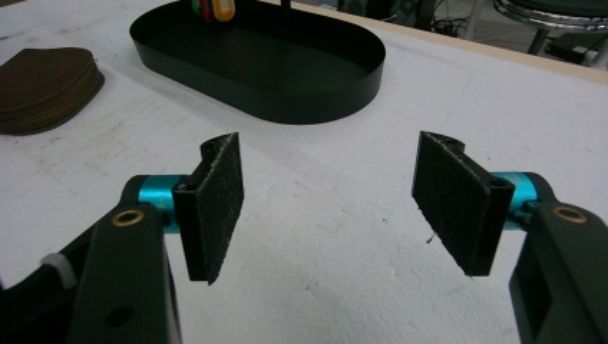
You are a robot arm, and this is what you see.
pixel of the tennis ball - not visible
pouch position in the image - <43, 86>
